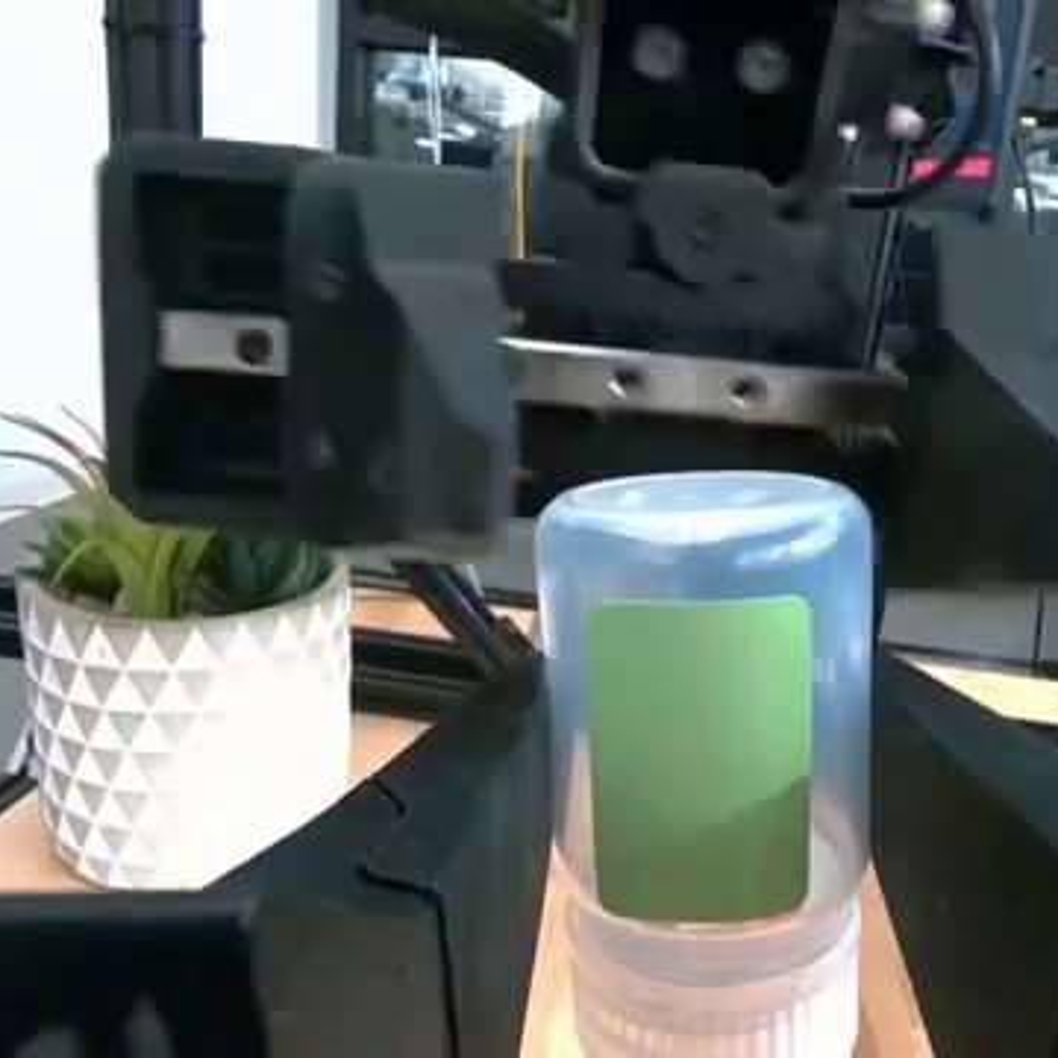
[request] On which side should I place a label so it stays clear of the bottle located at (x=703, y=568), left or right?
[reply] left
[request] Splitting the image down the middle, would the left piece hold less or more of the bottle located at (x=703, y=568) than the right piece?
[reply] less
